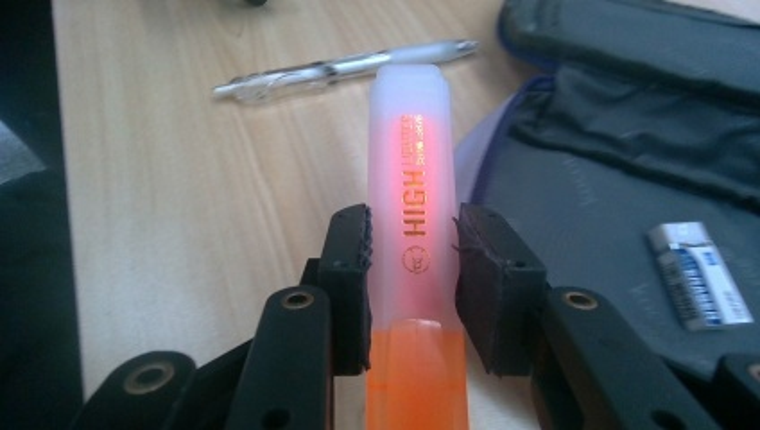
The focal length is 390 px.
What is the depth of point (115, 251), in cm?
17.3
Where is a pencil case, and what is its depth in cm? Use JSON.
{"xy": [630, 135], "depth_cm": 18.7}
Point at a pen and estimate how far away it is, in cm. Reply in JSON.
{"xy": [346, 67], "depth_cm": 20.9}
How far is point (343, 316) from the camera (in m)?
0.076
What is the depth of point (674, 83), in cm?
17.3
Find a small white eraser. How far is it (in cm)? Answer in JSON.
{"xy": [699, 273], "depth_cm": 15.4}
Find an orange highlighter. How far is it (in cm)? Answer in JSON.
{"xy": [413, 215], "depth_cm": 9.6}
